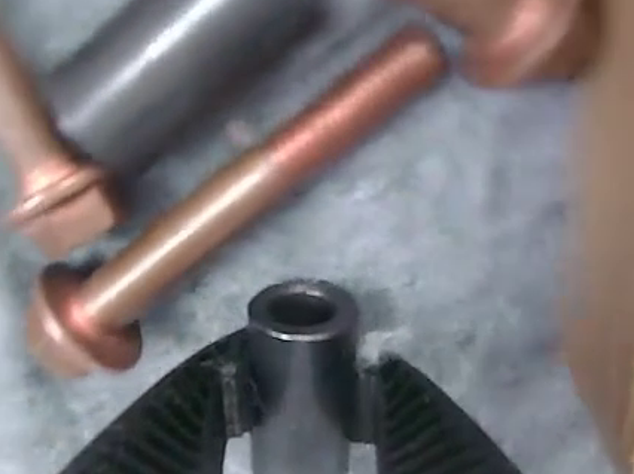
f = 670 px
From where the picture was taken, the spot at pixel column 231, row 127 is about 4.3 inches away.
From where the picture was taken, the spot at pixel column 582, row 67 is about 3.9 inches away.
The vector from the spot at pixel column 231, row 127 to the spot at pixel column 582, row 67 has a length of 2.1 inches.
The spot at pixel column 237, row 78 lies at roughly 3.8 inches from the camera.
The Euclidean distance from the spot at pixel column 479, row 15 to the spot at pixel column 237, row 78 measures 1.4 inches.
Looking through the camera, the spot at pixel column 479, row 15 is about 3.5 inches away.
